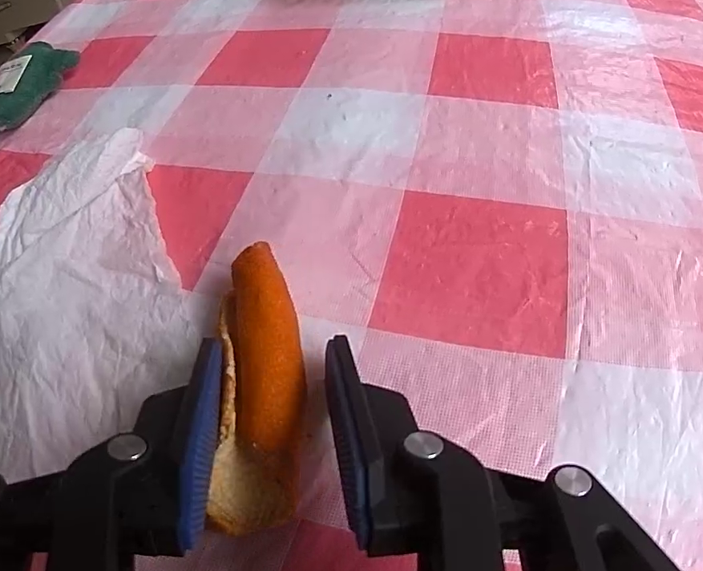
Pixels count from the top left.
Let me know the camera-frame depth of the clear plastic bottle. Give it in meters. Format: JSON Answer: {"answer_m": null}
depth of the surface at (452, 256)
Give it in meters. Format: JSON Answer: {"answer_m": 0.147}
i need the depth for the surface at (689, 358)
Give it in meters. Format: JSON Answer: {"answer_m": 0.116}
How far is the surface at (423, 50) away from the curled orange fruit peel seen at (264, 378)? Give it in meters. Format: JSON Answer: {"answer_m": 0.170}
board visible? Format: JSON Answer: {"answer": false}
